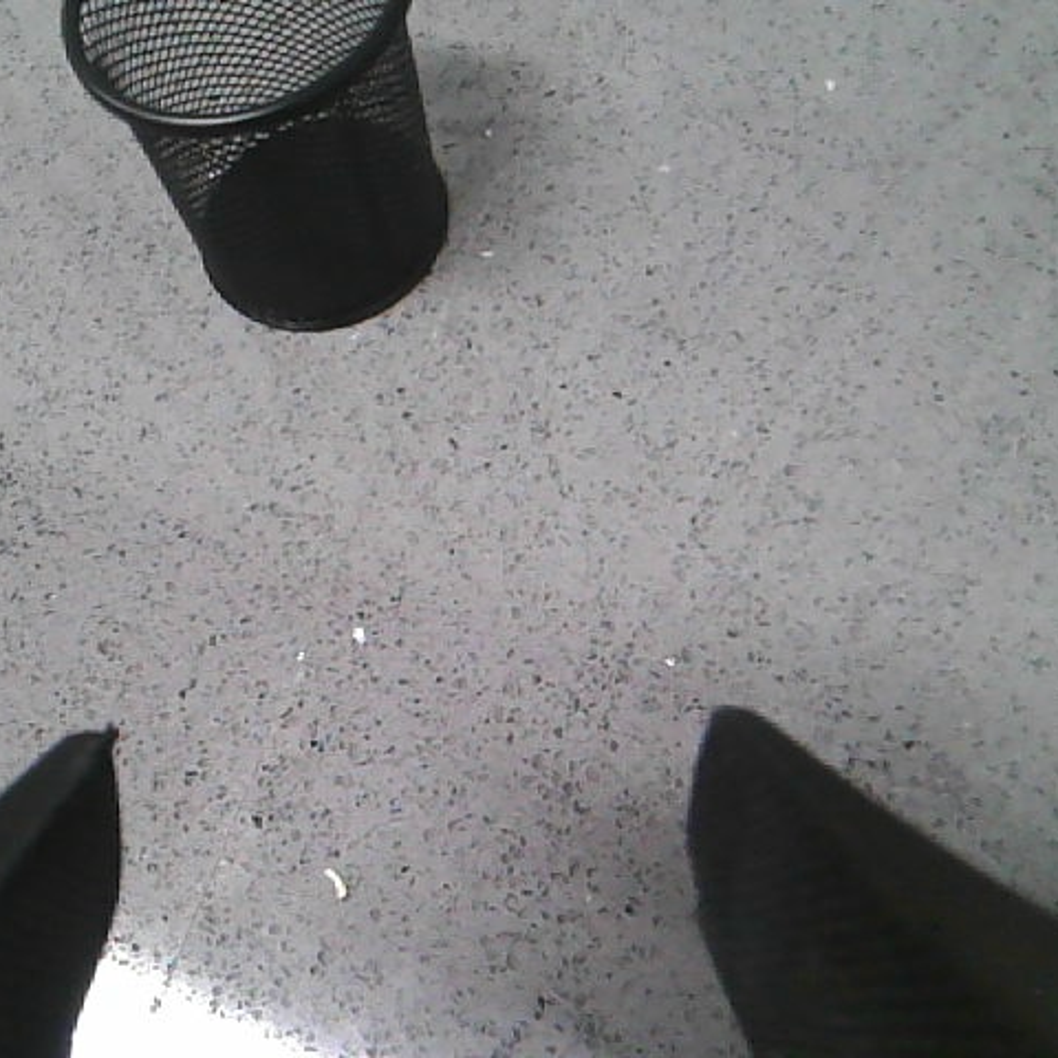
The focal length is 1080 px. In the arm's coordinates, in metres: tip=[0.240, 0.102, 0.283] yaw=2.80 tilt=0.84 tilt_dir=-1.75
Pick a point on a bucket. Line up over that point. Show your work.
Bucket: pixel (274, 155)
Going straight down, the gripper lands at: (540, 935)
Error right in the image ≈ -0.044 m
Error up in the image ≈ 0.173 m
Image right, in the arm's axes = (cos(yaw), sin(yaw)) = (cos(2.80), sin(2.80)) = (-0.942, 0.335)
Image up, in the arm's axes = (-sin(yaw), cos(yaw)) = (-0.335, -0.942)
Move = error right × image right + error up × image up = -0.044 × (-0.942, 0.335) + 0.173 × (-0.335, -0.942) = (-0.017, -0.178) m
Target = tip + move = (0.240, 0.102) + (-0.017, -0.178) = (0.223, -0.076) m
Length of the move = √((-0.017)² + (-0.178)²) = 0.179 m
Lined up to begin with (within 0.02 m)? 0.179 ≥ 0.02, so no
